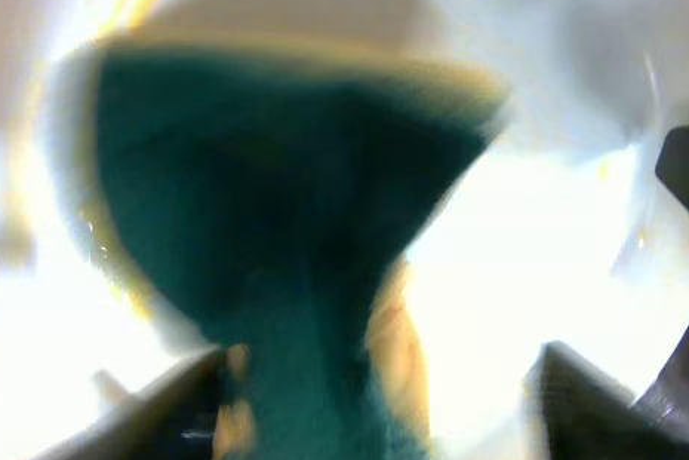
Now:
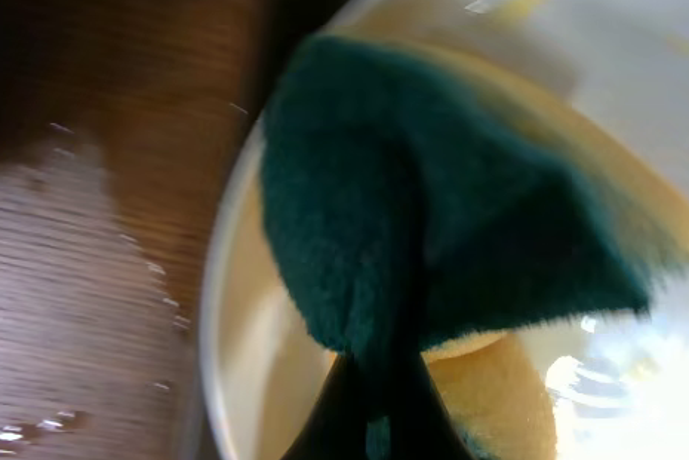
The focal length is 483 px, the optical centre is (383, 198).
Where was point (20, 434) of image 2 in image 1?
out of view
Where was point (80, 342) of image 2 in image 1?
out of view
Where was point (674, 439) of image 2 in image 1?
[453, 332]
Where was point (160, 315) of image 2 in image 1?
out of view
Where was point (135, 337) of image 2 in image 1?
out of view
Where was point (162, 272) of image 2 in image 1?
out of view
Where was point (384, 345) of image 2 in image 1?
on the gripper
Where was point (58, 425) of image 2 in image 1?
out of view
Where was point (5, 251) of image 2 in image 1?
out of view
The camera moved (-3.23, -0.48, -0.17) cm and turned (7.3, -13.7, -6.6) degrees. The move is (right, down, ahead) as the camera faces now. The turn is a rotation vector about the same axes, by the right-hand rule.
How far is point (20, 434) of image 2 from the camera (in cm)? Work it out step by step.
Match in image 1: out of view, so can't triangulate
Depth ≈ 12.4 cm
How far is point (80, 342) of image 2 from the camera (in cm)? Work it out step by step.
Match in image 1: out of view, so can't triangulate
Depth ≈ 11.9 cm
